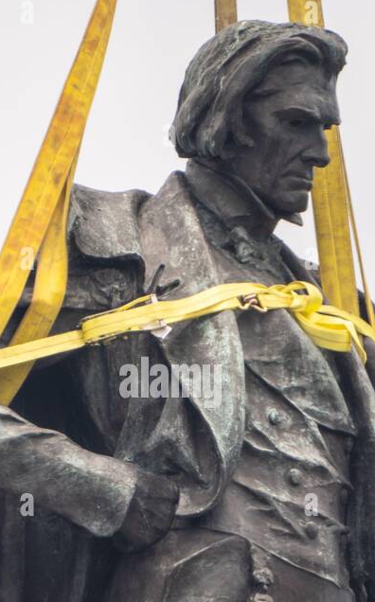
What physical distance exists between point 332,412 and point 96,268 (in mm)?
1099

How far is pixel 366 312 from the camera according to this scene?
13669 mm

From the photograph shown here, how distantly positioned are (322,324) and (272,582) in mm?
1243

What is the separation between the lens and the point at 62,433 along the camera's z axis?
1245 cm

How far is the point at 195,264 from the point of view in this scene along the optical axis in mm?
12625

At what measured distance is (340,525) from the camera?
40.7 feet

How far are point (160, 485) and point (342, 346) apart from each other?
116cm

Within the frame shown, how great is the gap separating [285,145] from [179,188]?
50 centimetres

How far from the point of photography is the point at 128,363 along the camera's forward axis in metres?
12.4

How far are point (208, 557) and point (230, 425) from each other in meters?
0.51

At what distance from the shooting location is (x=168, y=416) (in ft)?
40.0

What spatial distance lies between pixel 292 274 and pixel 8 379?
1.41 m

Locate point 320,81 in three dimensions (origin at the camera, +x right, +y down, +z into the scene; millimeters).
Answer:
(531, -874, 12758)

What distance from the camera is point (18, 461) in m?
11.9

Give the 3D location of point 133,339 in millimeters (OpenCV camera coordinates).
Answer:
(-212, 149, 12417)

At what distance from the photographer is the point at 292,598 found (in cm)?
1206

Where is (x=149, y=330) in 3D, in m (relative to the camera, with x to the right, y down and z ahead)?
(-0.15, 0.12, 12.35)

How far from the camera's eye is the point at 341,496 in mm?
12506
